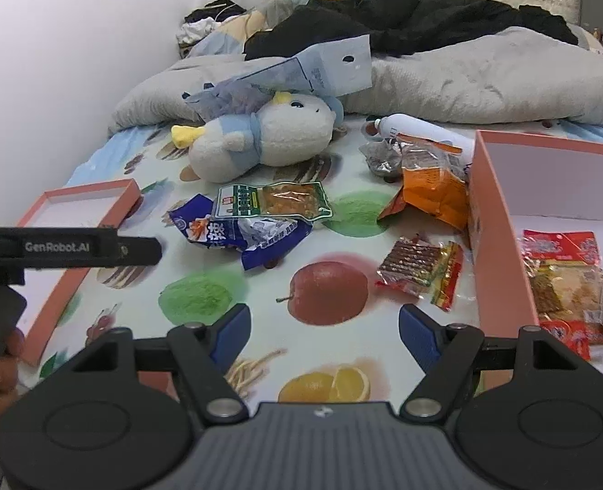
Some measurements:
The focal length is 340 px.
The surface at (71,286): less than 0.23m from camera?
No.
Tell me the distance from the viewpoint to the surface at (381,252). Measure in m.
0.377m.
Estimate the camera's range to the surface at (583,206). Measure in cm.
32.9cm.
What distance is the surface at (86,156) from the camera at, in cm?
117.8cm.
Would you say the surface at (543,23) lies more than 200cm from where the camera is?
No.
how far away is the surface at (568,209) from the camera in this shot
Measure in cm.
34.0cm.
